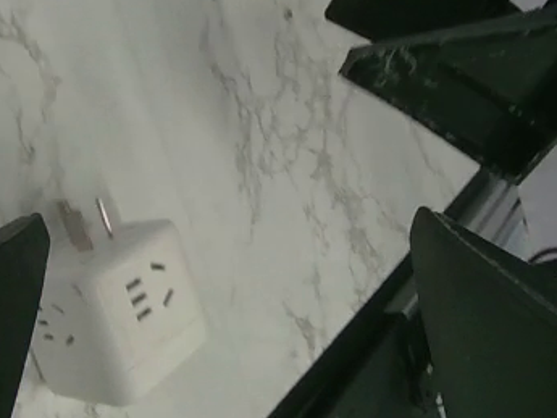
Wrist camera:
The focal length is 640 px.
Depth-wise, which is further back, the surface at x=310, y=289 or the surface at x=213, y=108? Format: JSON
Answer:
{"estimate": "surface at x=310, y=289"}
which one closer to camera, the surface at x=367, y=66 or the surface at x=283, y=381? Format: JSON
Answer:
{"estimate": "surface at x=367, y=66"}
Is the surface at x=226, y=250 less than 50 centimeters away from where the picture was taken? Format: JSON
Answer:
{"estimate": true}
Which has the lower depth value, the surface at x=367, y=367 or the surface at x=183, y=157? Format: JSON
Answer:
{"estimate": "surface at x=183, y=157"}
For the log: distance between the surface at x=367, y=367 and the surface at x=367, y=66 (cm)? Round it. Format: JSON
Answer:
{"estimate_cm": 31}
